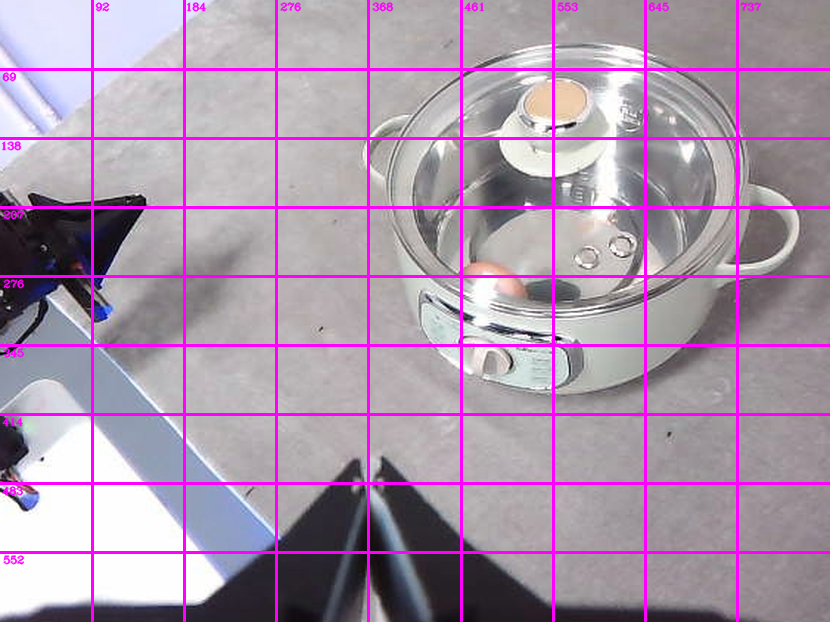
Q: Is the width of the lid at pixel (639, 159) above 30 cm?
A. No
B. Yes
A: A
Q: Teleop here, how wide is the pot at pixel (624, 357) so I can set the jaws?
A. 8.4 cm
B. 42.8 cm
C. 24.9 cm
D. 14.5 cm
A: C
